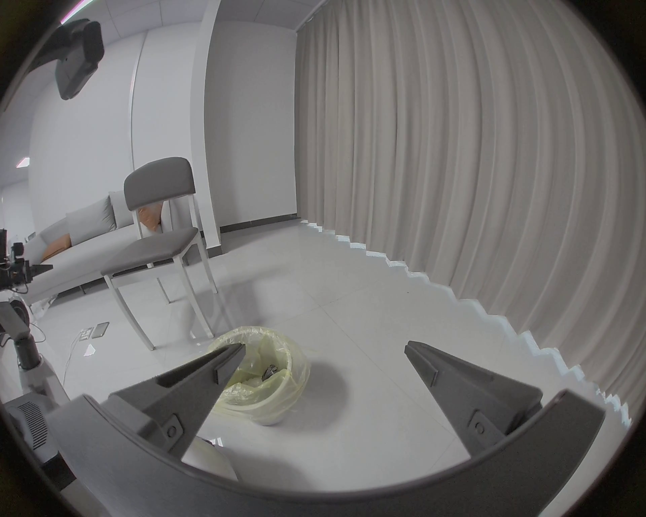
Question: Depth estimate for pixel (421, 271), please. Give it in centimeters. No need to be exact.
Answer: About 111 cm.

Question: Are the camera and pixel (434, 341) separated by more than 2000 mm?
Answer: No.

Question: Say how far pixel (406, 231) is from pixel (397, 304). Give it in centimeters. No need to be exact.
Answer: About 55 cm.

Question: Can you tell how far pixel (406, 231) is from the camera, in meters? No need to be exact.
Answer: About 1.16 m.

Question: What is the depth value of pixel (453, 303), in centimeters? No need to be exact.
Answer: About 84 cm.

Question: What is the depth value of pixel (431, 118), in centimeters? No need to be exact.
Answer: About 70 cm.

